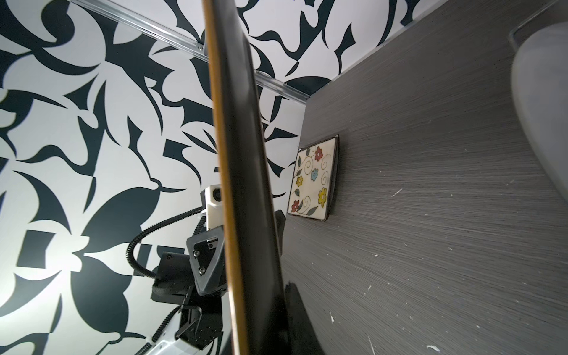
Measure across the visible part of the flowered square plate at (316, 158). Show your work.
Physical span ≈ 21.0 cm
Edge pixels: (307, 217), (319, 142)
Span in pixels = √((319 - 307)² + (217 - 142)²) = 76 px
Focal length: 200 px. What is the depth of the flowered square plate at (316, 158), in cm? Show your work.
Distance from the camera = focal length · physical span / span in pixels = 200 · 21.0 / 76 = 55.3 cm
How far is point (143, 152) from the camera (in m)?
0.64
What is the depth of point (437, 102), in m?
0.33
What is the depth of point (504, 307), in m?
0.22
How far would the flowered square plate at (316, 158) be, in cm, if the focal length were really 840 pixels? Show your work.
Distance from the camera = focal length · physical span / span in pixels = 840 · 21.0 / 76 = 232.1 cm
